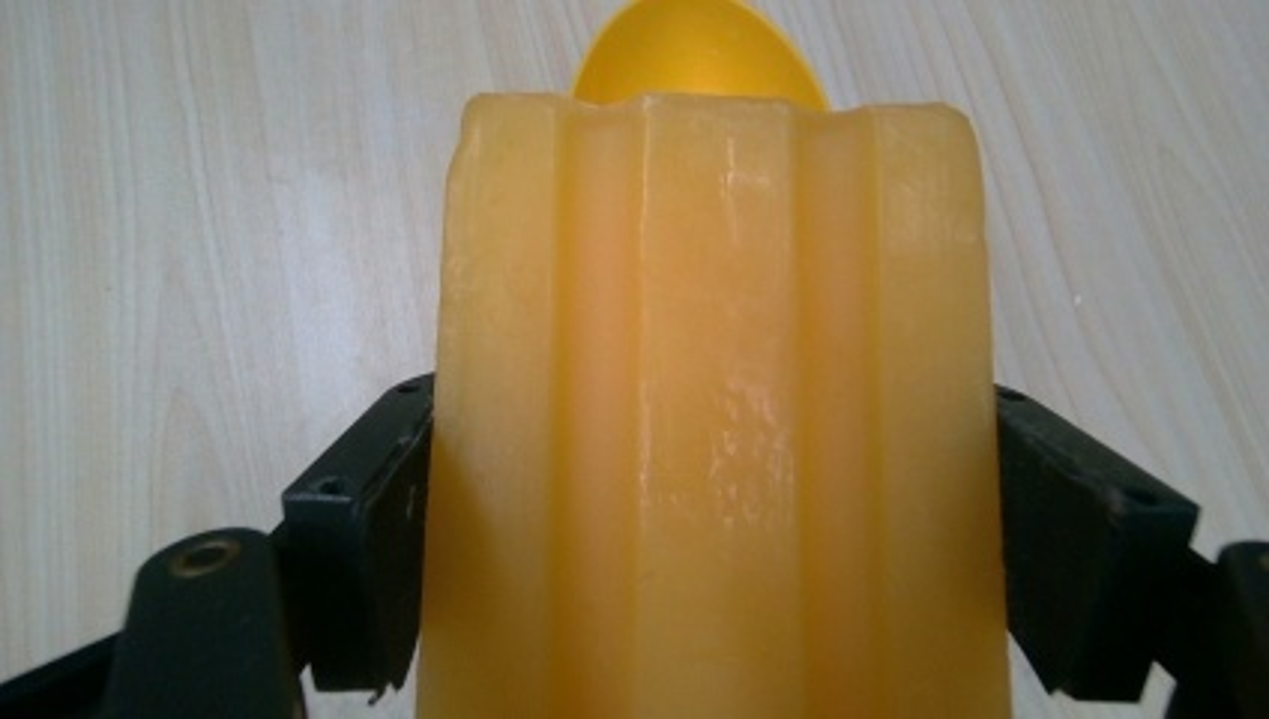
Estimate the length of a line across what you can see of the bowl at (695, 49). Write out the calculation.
Physical span ~ 5.9 cm
Edges: (589, 50), (801, 56)
Span in the image = sqrt((801 - 589)**2 + (56 - 50)**2) = 212 px
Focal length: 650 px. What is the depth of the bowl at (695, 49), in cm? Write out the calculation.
Depth = focal length * physical span / span in the image = 650 * 5.9 / 212 = 18.1 cm
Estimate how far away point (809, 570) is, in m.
0.074
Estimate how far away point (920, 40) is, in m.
0.246
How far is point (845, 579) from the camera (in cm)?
7.3
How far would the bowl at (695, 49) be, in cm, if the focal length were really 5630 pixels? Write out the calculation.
Depth = focal length * physical span / span in the image = 5630 * 5.9 / 212 = 156.7 cm
